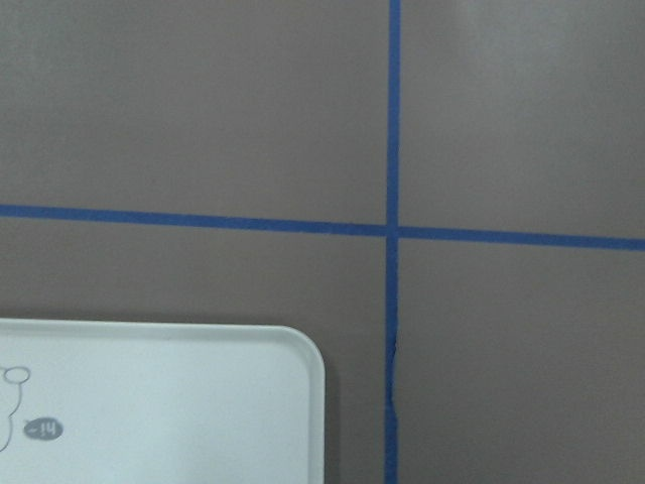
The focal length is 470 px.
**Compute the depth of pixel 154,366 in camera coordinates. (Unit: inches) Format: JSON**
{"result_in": 13.7}

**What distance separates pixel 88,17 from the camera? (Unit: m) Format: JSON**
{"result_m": 0.406}

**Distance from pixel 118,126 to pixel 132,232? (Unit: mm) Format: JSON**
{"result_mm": 91}

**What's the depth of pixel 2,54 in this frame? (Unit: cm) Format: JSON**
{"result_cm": 39.7}

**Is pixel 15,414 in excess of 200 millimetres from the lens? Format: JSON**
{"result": true}

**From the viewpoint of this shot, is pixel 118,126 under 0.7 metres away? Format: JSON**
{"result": true}

